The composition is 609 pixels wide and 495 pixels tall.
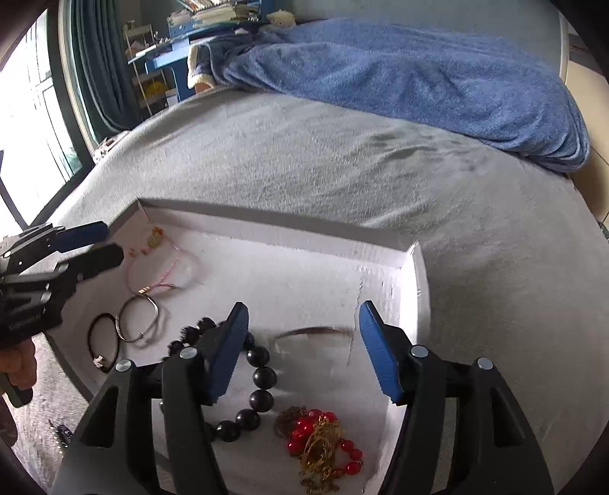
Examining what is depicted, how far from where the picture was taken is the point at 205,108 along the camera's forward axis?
523mm

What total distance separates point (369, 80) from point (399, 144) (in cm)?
31.4

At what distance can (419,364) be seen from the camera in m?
0.066

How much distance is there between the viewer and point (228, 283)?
0.591 ft

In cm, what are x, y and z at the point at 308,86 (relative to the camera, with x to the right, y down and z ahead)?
(2.1, -47.8, 56.6)

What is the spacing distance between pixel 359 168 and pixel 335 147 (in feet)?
0.223

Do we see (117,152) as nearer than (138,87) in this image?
Yes

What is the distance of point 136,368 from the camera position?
6.1 centimetres

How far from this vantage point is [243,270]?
0.616 ft

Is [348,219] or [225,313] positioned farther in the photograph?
[348,219]

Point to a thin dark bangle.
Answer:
[157,311]

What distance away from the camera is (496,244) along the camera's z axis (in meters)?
0.197

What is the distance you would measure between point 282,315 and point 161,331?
0.098 m

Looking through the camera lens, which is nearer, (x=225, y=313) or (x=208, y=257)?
(x=225, y=313)

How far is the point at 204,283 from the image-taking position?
0.181m

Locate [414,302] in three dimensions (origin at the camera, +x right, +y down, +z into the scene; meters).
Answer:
(0.073, 0.035, 0.136)

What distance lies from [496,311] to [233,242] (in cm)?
24.9

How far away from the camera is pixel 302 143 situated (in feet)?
1.121
